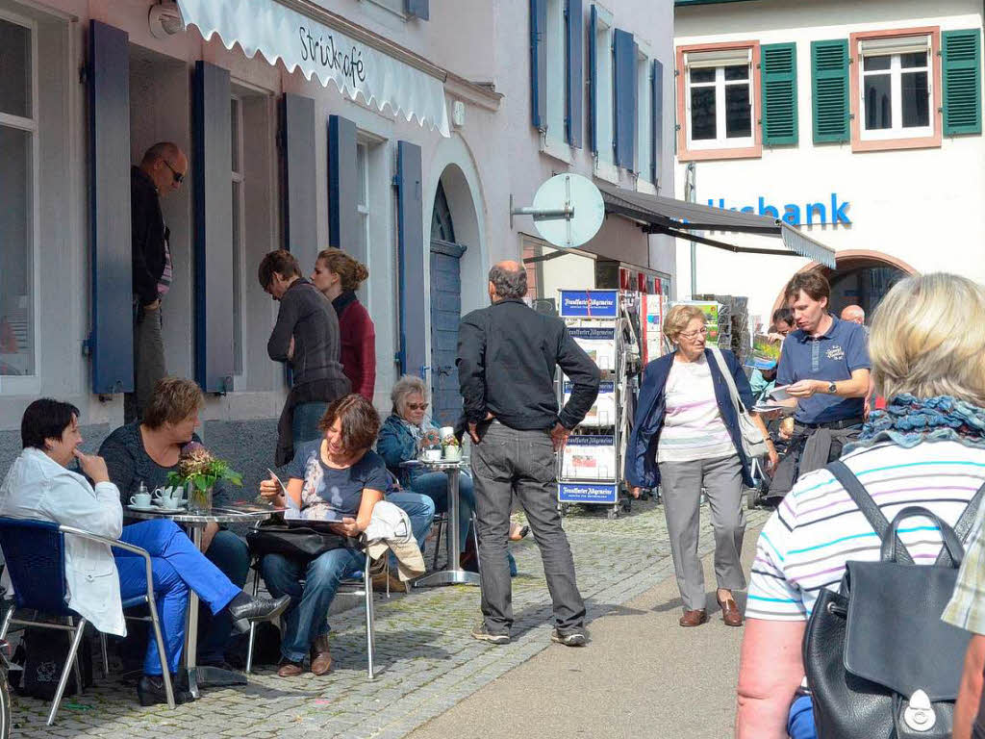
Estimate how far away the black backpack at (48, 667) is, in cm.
587.1
